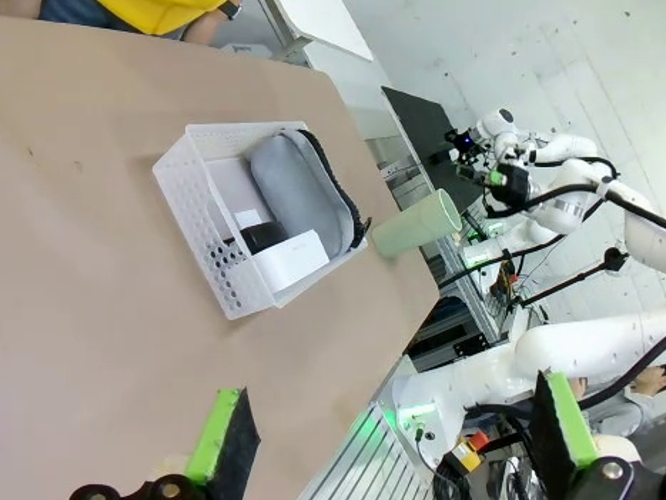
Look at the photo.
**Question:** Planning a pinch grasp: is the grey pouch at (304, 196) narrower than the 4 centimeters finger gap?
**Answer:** no

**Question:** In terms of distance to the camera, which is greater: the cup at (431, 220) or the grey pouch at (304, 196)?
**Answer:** cup

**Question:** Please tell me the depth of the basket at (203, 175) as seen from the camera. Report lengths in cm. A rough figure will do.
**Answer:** 51

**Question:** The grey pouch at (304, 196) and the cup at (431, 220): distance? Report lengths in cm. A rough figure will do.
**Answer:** 33

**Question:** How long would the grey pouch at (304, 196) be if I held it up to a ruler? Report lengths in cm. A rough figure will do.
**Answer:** 18

